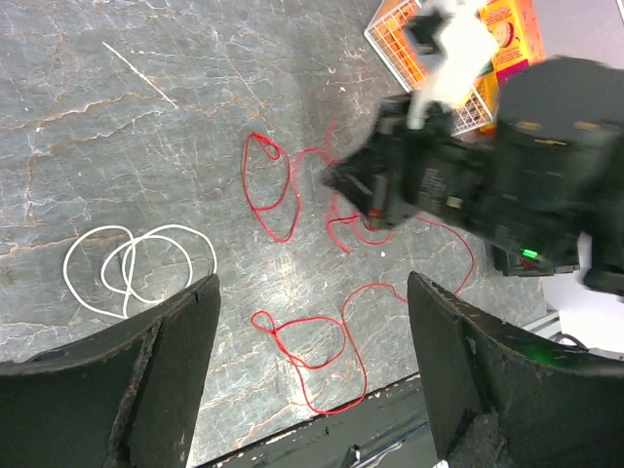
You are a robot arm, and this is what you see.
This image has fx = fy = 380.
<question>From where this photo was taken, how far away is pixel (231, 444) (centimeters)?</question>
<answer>31.2 cm</answer>
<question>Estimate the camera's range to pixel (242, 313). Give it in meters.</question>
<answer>0.333 m</answer>
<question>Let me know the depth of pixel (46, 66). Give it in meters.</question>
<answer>0.264 m</answer>
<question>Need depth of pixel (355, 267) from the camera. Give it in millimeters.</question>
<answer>427 mm</answer>
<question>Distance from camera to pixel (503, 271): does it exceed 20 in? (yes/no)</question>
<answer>Yes</answer>
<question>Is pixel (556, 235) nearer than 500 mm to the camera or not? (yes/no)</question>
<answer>Yes</answer>
